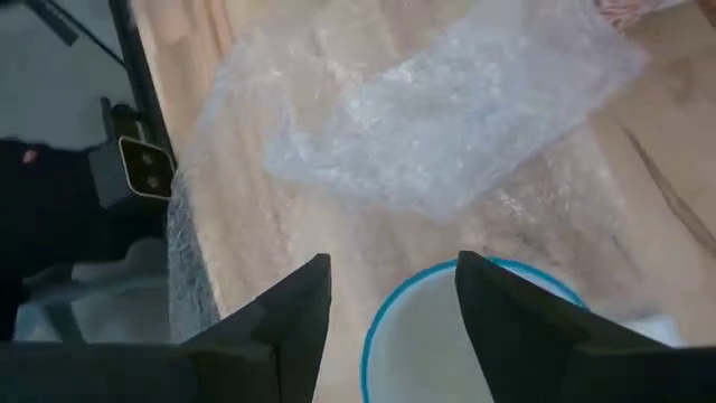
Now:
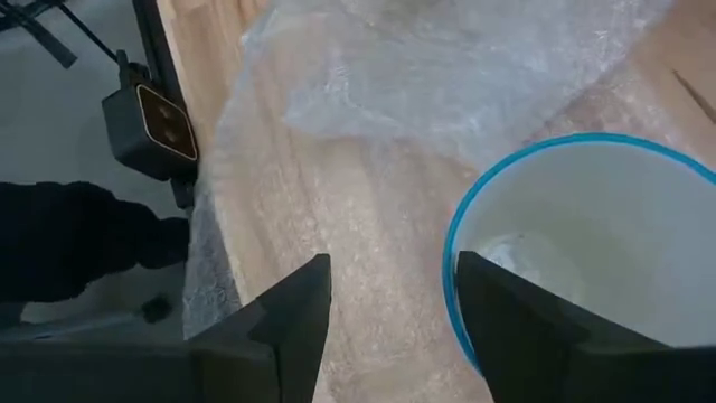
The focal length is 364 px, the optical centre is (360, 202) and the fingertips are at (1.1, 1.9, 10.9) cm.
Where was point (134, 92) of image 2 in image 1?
[117, 146]
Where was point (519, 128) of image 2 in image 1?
[475, 185]
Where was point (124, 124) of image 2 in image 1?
[108, 177]
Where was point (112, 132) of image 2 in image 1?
[99, 183]
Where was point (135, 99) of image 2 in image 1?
[118, 153]
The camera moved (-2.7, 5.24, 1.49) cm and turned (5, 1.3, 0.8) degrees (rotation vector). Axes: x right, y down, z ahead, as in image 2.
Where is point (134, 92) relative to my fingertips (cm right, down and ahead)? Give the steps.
In image 1: (117, 146)
Lens distortion: small
With the camera's turn undone = (117, 146) rotated by (-5, -1.3, -0.8) degrees = (107, 181)
Disparity in y = 181 - 92 = 89 px
Pixels from centre = 181 - 202 = -21 px
Depth = (focal length · move down - pixels from centre · move ahead) / disparity = (364 · 5.24 - (-21) · 1.49) / 89 = (1907.36 - (-31.29)) / 89 = 1938.65 / 89 = 21.8 cm
Right of the camera ≈ -13.7 cm
Down from the camera ≈ -6.7 cm
From the fingertips = (right, down, depth) - fingertips = (-13.7, -6.7, 21.8) - (1.1, 1.9, 10.9) = (-14.8, -8.6, 10.9) cm
Between the fingers? no
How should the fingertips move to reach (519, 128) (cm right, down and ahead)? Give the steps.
In image 1: (475, 185)
Lens distortion: small
With the camera's turn undone = (475, 185) rotated by (-5, -1.3, -0.8) degrees = (466, 215)
Disparity in y = 215 - 128 = 87 px
Pixels from centre = 215 - 202 = 13 px
Depth = (focal length · move down - pixels from centre · move ahead) / disparity = (364 · 5.24 - 13 · 1.49) / 87 = (1907.36 - 19.37) / 87 = 1887.99 / 87 = 21.7 cm
Right of the camera ≈ 9.6 cm
Down from the camera ≈ -4.5 cm
From the fingertips = (right, down, depth) - fingertips = (9.6, -4.5, 21.7) - (1.1, 1.9, 10.9) = (8.5, -6.4, 10.8) cm
Between the fingers? no
